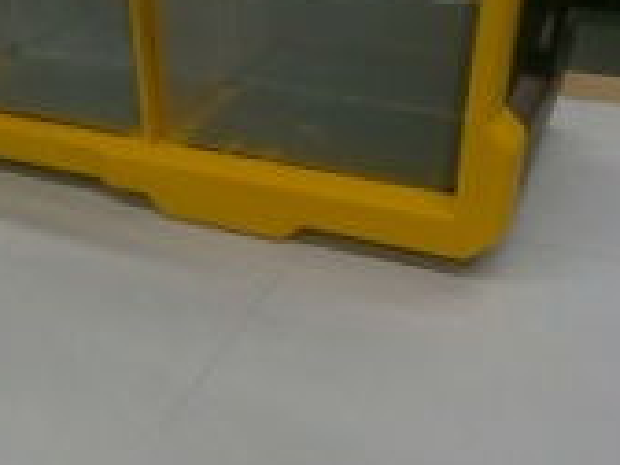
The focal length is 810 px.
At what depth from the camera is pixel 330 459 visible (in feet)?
0.68

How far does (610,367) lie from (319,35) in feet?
0.45

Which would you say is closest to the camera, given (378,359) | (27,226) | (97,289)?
(378,359)

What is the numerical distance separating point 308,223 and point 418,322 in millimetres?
56

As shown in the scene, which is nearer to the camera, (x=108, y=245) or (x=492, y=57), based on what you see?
(x=492, y=57)

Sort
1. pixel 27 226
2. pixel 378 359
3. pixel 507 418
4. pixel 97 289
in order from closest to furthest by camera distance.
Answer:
1. pixel 507 418
2. pixel 378 359
3. pixel 97 289
4. pixel 27 226

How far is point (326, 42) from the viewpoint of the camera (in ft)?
0.87

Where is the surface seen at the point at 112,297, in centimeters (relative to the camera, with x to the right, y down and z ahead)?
(-6.7, 2.2, 26.6)

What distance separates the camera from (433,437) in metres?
0.21

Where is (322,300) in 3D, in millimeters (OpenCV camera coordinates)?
(4, 23, 266)

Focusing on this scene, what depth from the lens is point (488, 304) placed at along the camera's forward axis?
266 millimetres

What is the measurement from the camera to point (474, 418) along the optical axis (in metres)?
0.22

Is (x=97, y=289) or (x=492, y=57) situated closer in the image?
(x=492, y=57)

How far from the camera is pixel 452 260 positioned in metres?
0.29

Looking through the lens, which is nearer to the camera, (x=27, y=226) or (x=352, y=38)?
(x=352, y=38)

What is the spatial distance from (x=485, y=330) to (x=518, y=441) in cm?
4.7

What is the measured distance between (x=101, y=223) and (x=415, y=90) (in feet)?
0.42

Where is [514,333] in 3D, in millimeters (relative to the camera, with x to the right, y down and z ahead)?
(63, 32, 252)

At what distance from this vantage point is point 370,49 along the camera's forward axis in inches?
10.24

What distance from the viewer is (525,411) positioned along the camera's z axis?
0.730 ft

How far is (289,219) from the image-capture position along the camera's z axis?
0.944 feet

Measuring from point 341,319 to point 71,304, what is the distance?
90mm
